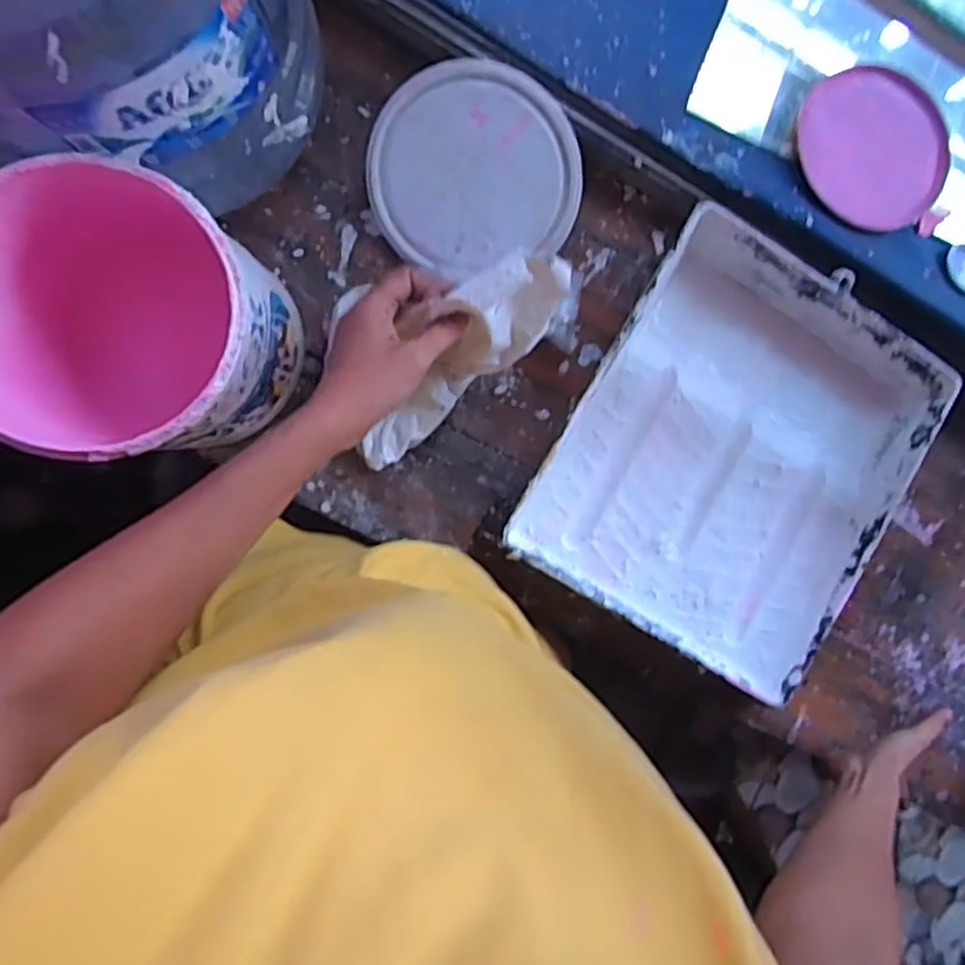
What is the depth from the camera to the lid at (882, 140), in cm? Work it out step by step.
Opposite edges: (872, 66), (872, 233)
True span across the line of sight ≈ 15.2 cm
Span in pixels = 233 - 66 = 167 px
Focal length ≈ 720 px
Depth = focal length × true span / span in pixels = 720 × 15.2 / 167 = 65.5 cm
